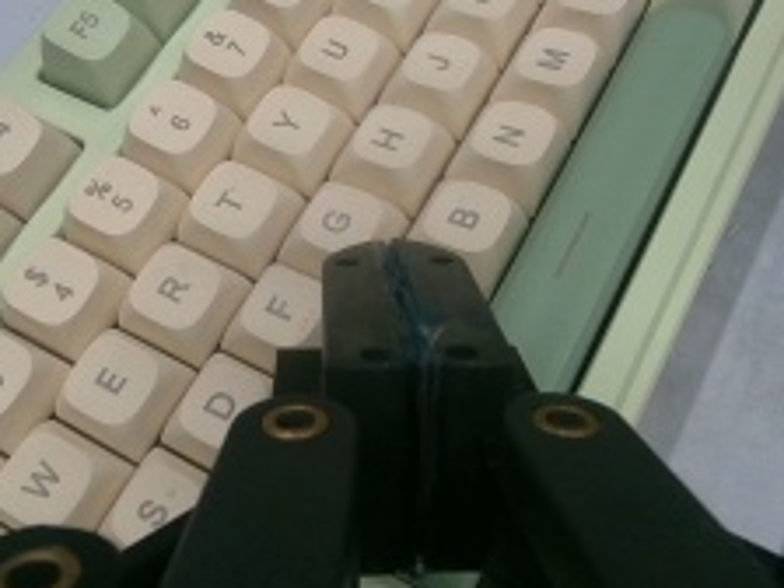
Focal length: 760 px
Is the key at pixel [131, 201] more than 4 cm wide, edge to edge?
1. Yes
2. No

2

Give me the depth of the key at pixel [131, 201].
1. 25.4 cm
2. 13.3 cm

2

